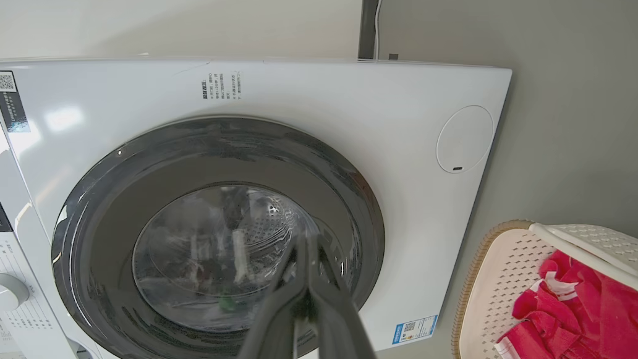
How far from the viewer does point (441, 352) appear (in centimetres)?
68.0

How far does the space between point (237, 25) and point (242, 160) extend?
0.410 metres

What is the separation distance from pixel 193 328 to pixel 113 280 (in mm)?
167

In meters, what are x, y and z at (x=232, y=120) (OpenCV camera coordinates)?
(-0.100, -0.068, 0.356)

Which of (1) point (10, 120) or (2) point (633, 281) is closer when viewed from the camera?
(2) point (633, 281)

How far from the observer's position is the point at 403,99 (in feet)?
1.411

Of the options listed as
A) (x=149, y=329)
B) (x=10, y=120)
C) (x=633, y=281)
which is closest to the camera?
(x=633, y=281)

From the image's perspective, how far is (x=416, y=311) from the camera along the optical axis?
0.609 m

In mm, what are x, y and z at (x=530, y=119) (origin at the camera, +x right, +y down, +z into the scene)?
(303, -85, 456)

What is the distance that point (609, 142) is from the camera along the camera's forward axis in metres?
0.353

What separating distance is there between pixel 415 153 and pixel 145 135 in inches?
14.15

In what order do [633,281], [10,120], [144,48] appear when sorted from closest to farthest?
1. [633,281]
2. [10,120]
3. [144,48]

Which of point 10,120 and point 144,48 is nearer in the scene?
point 10,120

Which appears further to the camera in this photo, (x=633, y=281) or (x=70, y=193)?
(x=70, y=193)

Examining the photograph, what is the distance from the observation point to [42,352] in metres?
0.409

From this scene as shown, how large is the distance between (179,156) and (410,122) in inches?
12.18

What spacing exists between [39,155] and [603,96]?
2.115 feet

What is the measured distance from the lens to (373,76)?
1.341 ft

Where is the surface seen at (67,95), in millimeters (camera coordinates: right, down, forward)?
(-271, -91, 320)

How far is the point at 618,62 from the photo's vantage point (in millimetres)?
342

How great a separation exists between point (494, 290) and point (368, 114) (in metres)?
0.298

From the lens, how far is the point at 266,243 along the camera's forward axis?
1.625 ft

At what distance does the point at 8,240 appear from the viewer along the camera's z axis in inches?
13.55
